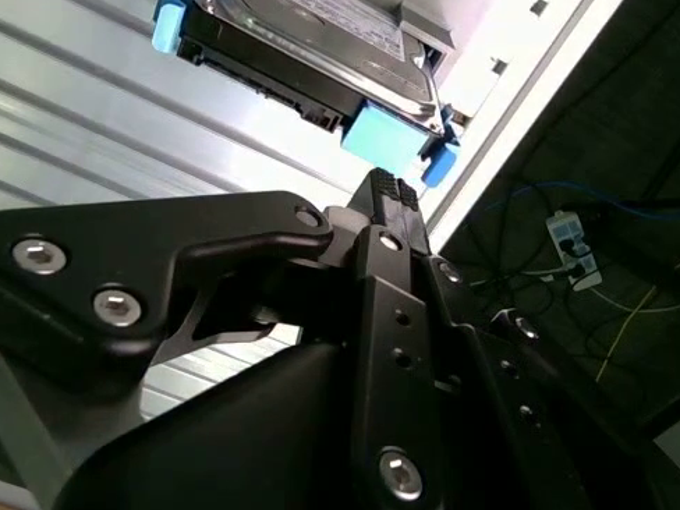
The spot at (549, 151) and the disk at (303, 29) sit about 115.5 cm from each other.
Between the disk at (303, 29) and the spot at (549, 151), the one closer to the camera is the disk at (303, 29).
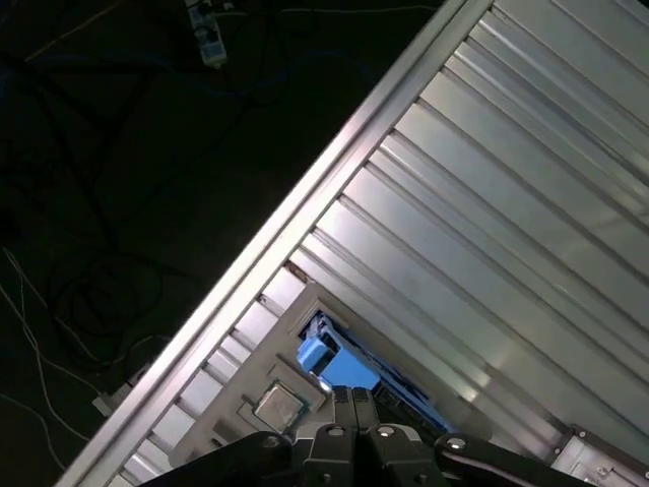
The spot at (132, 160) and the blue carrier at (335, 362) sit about 119.7 cm from each other.
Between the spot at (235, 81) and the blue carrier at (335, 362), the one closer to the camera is the blue carrier at (335, 362).
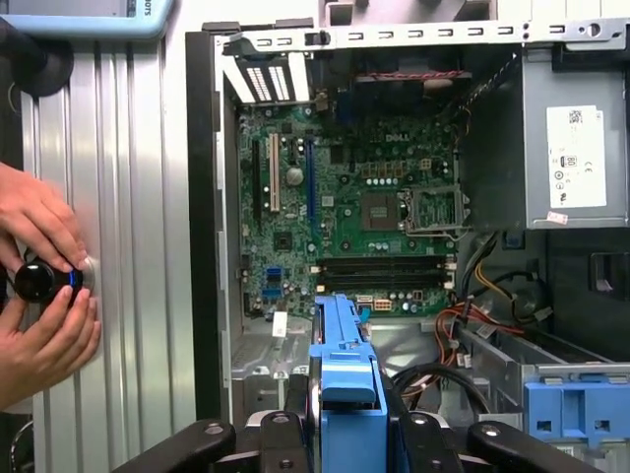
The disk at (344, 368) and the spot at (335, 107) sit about 36.2 cm from each other.
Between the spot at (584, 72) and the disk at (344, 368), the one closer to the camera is the disk at (344, 368).
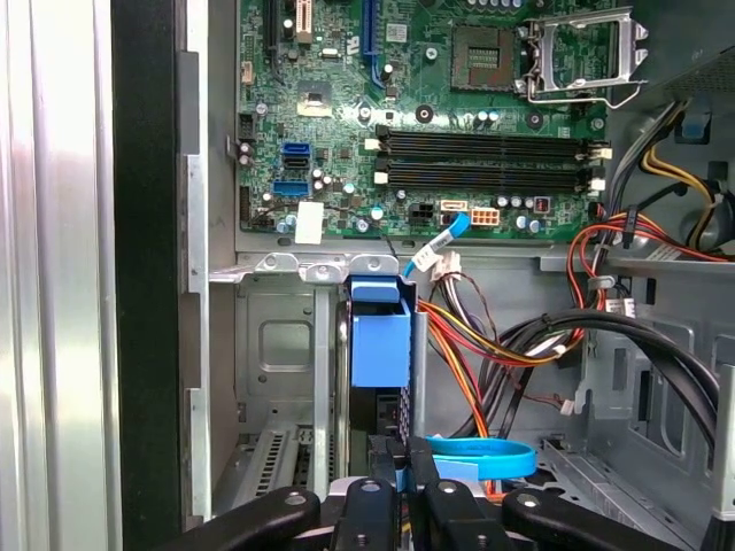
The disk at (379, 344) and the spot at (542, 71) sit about 23.7 cm from each other.
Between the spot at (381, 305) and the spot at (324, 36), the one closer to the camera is the spot at (381, 305).
